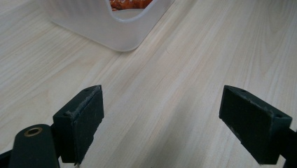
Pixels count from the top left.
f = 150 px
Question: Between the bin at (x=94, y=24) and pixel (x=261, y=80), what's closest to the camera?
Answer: The bin at (x=94, y=24).

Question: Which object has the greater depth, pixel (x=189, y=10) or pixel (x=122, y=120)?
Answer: Pixel (x=189, y=10).

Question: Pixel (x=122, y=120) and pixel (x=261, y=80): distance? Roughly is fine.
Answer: 16 cm.

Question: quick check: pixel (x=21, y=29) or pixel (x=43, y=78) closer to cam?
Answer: Pixel (x=43, y=78).

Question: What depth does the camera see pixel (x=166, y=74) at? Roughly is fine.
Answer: 17 cm.

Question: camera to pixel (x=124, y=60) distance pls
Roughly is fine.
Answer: 17 cm.

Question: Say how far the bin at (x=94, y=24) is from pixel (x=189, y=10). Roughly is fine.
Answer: 15 cm.

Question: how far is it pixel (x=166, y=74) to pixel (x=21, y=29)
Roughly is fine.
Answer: 19 cm.

